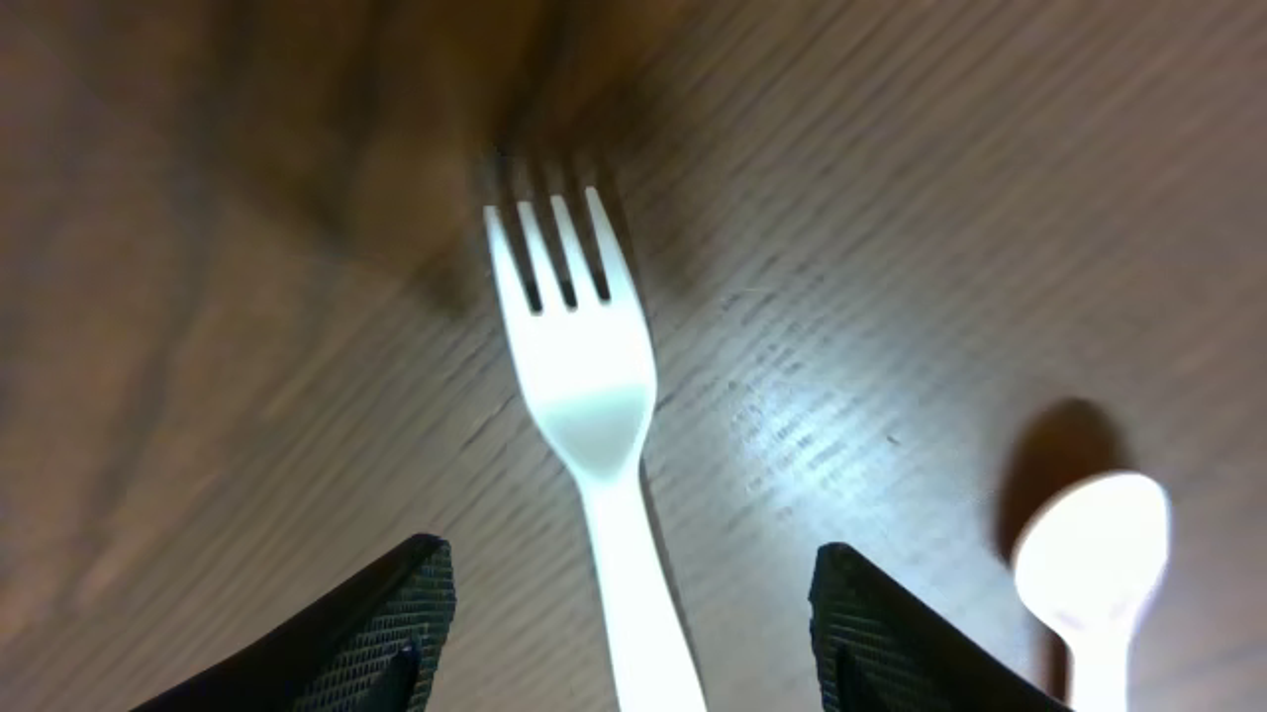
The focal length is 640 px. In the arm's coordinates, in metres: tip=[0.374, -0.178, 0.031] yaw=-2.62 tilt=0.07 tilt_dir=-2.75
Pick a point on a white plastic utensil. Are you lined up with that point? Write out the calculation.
White plastic utensil: pixel (1093, 546)
Going straight down, the gripper lands at: (615, 453)
Error right in the picture ≈ 0.107 m
Error up in the picture ≈ -0.027 m
Picture right, in the arm's axes = (cos(yaw), sin(yaw)) = (cos(-2.62), sin(-2.62)) = (-0.867, -0.498)
Picture up, in the arm's axes = (-sin(yaw), cos(yaw)) = (0.498, -0.867)
Move = error right × picture right + error up × picture up = 0.107 × (-0.867, -0.498) + (-0.027) × (0.498, -0.867) = (-0.106, -0.030) m
Target = tip + move = (0.374, -0.178) + (-0.106, -0.030) = (0.268, -0.208) m
Length of the move = √((-0.106)² + (-0.030)²) = 0.110 m
Lined up (within 0.02 m)? 0.110 ≥ 0.02, so no
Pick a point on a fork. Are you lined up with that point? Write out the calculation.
Fork: pixel (583, 356)
Going straight down, the gripper lands at: (615, 453)
Error right in the picture ≈ -0.006 m
Error up in the picture ≈ 0.021 m
Picture right, in the arm's axes = (cos(yaw), sin(yaw)) = (cos(-2.62), sin(-2.62)) = (-0.867, -0.498)
Picture up, in the arm's axes = (-sin(yaw), cos(yaw)) = (0.498, -0.867)
Move = error right × picture right + error up × picture up = -0.006 × (-0.867, -0.498) + 0.021 × (0.498, -0.867) = (0.016, -0.015) m
Target = tip + move = (0.374, -0.178) + (0.016, -0.015) = (0.390, -0.193) m
Length of the move = √(0.016² + (-0.015)²) = 0.022 m
Lined up (within 0.02 m)? 0.022 ≥ 0.02, so no
